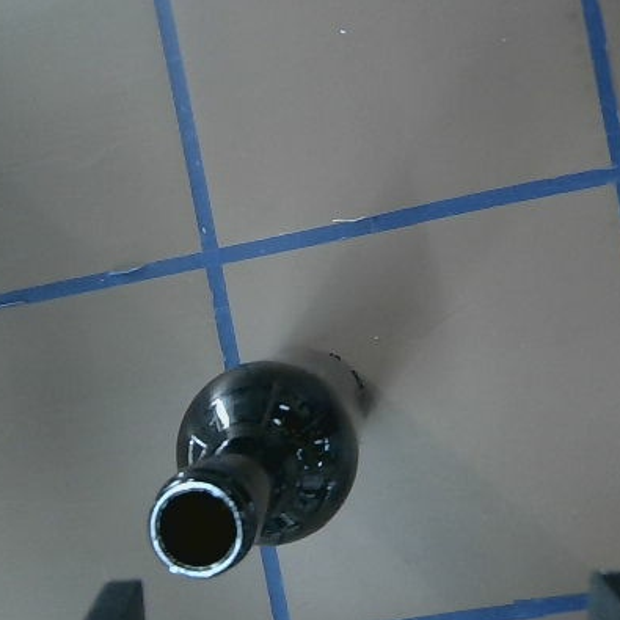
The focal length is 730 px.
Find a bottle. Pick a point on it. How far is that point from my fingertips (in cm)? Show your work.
Where the fingertips would meet: pixel (362, 591), depth: about 16.0 cm
Bottle: pixel (267, 434), depth: about 26.4 cm
Ahead = object depth - fingertip depth = 26.4 - 16.0 = 10.4 cm
Right of the fingertips: about -2.8 cm
Down from the fingertips: about -1.8 cm
Total distance = sqrt(ahead^2 + right^2 + down^2) = sqrt(10.4^2 + (-2.8)^2 + (-1.8)^2) = 10.9 cm
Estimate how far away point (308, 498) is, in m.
0.266
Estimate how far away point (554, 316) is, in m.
0.414
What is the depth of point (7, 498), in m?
0.459
